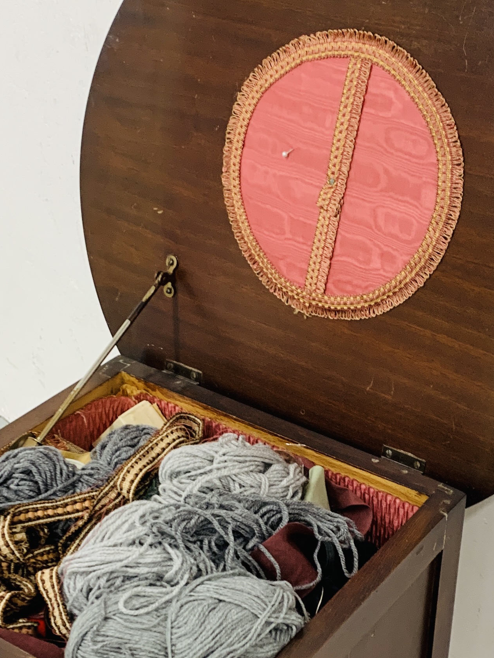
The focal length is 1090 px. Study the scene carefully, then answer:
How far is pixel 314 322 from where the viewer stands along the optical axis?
51.7 inches

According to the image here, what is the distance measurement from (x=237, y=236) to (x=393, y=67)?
0.97 ft

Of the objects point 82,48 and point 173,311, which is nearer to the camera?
point 173,311

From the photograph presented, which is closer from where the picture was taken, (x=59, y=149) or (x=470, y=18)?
(x=470, y=18)

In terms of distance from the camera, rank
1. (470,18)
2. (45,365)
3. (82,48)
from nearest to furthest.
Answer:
(470,18), (82,48), (45,365)

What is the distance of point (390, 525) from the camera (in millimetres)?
1212

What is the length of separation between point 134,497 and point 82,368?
937mm

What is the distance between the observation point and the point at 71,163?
1.90 m

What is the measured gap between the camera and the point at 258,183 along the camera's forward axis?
1316 millimetres

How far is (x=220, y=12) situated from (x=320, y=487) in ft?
1.82

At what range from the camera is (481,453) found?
1.22 m

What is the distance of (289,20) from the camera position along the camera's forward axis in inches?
48.9

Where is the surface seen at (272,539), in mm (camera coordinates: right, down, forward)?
(25, 213, 1084)

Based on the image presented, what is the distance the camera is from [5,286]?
2.24 metres

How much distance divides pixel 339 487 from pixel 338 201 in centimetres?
32

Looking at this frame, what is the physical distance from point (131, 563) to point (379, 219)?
0.46 m

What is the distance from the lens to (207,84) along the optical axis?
4.38 feet

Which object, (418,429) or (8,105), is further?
(8,105)

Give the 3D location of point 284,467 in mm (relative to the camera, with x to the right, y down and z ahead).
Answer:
(42, 155, 1206)

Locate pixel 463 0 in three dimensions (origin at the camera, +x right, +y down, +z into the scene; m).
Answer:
(0.21, -0.32, 1.10)

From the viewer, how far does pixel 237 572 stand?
1.05 metres

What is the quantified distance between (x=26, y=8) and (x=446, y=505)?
3.71 ft

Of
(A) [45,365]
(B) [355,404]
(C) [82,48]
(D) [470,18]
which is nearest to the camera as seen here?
(D) [470,18]
